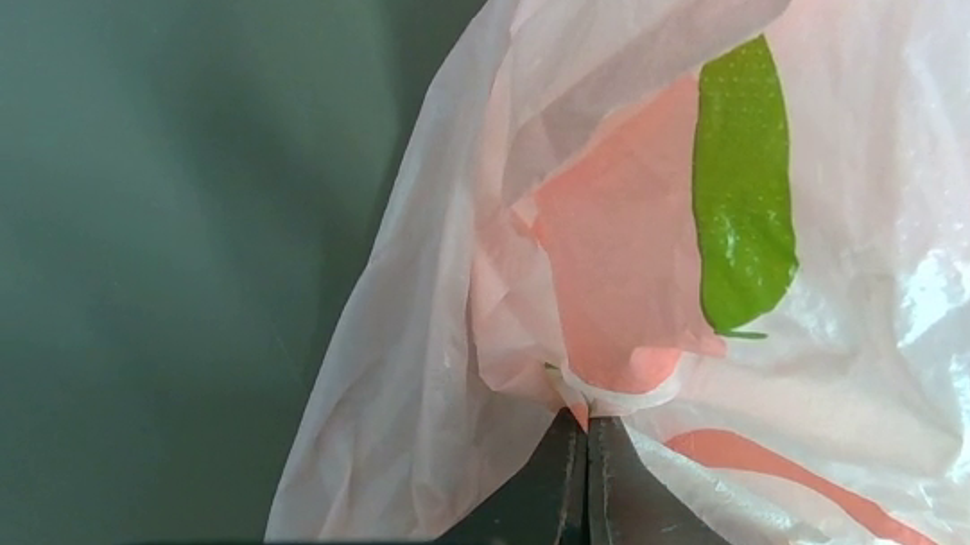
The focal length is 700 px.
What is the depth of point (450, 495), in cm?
14.0
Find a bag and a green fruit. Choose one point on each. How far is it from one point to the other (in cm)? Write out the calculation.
Bag: pixel (775, 185), depth ≈ 14.9 cm
Green fruit: pixel (743, 207), depth ≈ 14.9 cm
Offset in the image plane ≈ 0.9 cm
Depth offset = 14.9 − 14.9 = 0.0 cm
Distance = √(offset in the image plane² + depth offset²) = √(0.9² + 0.0²) = 0.9 cm
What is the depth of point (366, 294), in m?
0.145
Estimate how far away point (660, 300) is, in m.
0.147
